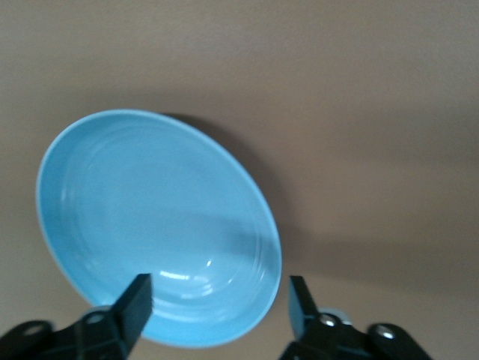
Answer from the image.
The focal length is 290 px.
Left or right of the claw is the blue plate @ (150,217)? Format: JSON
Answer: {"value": "left"}
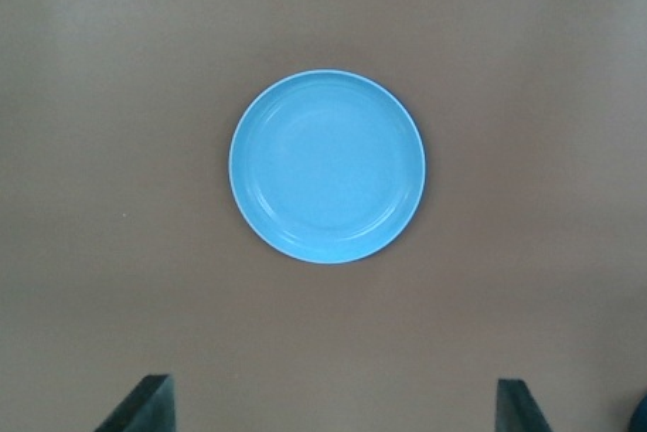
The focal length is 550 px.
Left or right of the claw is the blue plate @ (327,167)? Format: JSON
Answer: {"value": "left"}
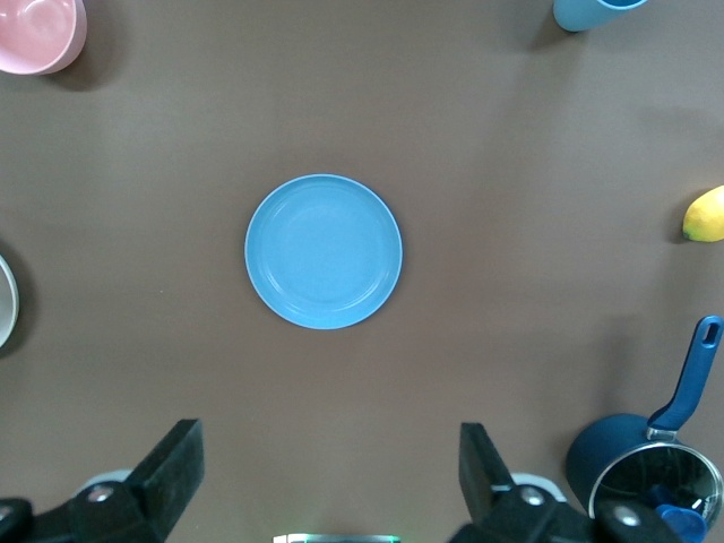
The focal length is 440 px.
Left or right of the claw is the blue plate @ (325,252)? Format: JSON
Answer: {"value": "left"}
